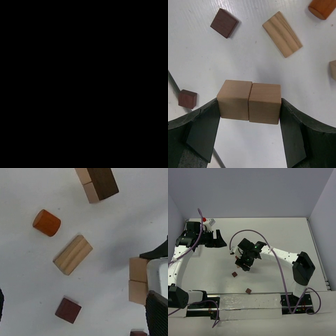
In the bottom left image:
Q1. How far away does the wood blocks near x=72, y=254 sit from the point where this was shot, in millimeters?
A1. 387 millimeters

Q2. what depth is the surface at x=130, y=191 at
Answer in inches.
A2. 17.8 inches

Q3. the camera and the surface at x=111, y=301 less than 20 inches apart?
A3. Yes

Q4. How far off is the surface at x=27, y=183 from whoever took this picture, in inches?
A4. 14.4 inches

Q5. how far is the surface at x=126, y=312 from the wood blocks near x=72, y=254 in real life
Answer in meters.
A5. 0.158 meters

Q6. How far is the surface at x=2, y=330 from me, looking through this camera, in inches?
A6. 14.0 inches

